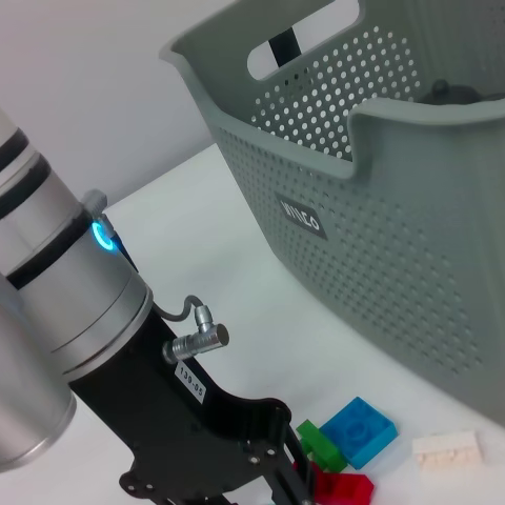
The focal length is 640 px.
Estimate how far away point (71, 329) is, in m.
0.24
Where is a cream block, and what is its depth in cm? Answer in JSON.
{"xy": [448, 451], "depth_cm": 32.1}
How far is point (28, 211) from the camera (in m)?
0.23
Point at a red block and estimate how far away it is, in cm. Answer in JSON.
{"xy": [341, 487], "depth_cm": 32.9}
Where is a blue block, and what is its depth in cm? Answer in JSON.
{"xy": [359, 431], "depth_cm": 35.2}
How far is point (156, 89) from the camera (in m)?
0.77
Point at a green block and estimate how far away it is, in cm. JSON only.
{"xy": [320, 445], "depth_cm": 35.1}
